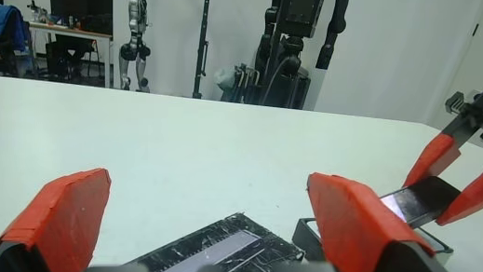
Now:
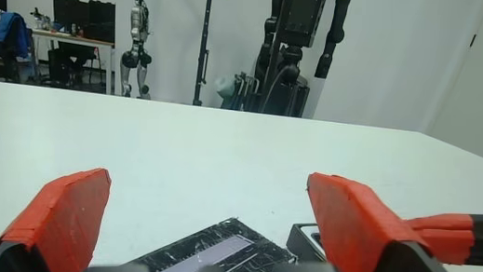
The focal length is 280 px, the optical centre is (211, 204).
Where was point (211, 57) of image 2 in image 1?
[211, 48]
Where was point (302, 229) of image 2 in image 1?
[309, 224]
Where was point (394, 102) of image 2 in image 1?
[395, 94]
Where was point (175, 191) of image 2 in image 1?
[178, 186]
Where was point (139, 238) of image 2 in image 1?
[143, 235]
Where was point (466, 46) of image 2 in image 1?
[469, 36]
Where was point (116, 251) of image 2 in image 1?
[122, 247]
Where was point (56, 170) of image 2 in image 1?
[58, 166]
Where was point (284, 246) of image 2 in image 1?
[291, 241]
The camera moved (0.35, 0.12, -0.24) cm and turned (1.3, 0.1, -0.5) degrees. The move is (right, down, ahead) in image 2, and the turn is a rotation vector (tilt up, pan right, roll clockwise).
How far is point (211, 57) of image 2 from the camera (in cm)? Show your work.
Match in image 1: (211, 48)
Lens distortion: small
Without the rotation = (211, 48) rotated by (-1.3, -0.1, 0.5) degrees = (212, 56)
Parallax in x = 212 - 211 = 1 px, too small to triangulate
Estimated depth ≈ 253.9 cm
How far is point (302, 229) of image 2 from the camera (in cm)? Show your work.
Match in image 1: (309, 224)
Lens distortion: small
Without the rotation = (309, 224) rotated by (-1.3, -0.1, 0.5) degrees = (308, 231)
Parallax in x = 308 - 302 = 6 px, too small to triangulate
Estimated depth ≈ 20.5 cm
